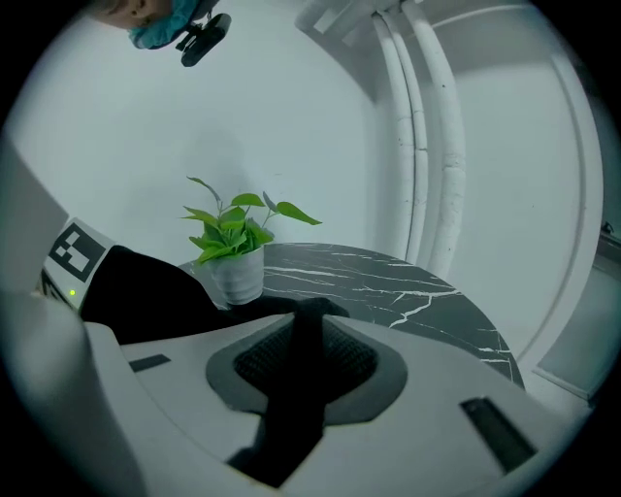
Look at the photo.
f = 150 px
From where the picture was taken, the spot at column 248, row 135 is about 47 centimetres away.
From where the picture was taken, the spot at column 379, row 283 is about 29 centimetres away.
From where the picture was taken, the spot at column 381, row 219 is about 82 centimetres away.
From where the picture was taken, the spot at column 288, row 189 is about 60 centimetres away.
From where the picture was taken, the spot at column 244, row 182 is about 51 centimetres away.
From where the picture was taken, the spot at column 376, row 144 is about 74 centimetres away.
